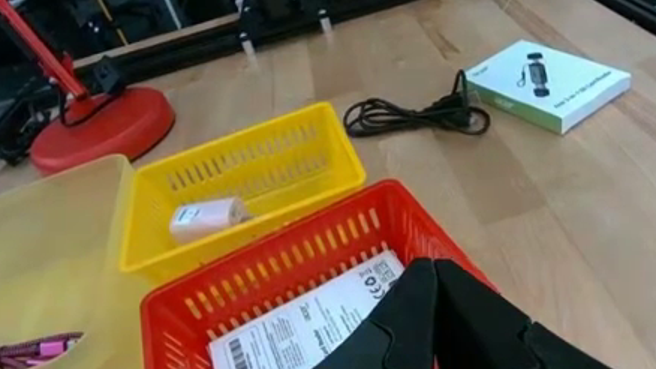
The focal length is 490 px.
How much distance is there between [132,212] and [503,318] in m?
0.29

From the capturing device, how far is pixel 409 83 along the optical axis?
47.8cm

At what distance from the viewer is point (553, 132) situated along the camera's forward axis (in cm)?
35.6

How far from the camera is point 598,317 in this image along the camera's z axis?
23.2 centimetres

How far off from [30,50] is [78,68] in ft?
0.71

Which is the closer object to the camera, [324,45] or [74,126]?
[74,126]

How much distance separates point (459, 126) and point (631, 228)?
0.16 m

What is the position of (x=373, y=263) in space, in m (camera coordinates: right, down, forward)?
(0.028, 0.047, 0.290)

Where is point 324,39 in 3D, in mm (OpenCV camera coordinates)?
(-3, -185, 633)

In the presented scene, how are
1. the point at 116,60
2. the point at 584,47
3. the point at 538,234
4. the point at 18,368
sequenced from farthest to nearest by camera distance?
the point at 116,60 → the point at 584,47 → the point at 18,368 → the point at 538,234

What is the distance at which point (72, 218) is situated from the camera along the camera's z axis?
1.260 feet

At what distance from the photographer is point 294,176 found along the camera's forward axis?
386mm

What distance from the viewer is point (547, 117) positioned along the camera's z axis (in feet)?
1.16

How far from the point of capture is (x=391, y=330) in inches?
2.70

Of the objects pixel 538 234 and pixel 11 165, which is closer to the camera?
pixel 538 234

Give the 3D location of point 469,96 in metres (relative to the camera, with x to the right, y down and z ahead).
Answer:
(0.122, -0.075, 0.408)

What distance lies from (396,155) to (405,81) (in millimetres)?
123

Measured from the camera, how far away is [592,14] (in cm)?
49.1

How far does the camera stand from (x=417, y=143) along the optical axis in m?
0.40

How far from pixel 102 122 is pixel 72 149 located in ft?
0.14

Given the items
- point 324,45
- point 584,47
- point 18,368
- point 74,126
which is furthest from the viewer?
point 324,45

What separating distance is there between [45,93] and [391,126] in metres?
0.51

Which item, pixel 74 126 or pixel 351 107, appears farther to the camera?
pixel 74 126
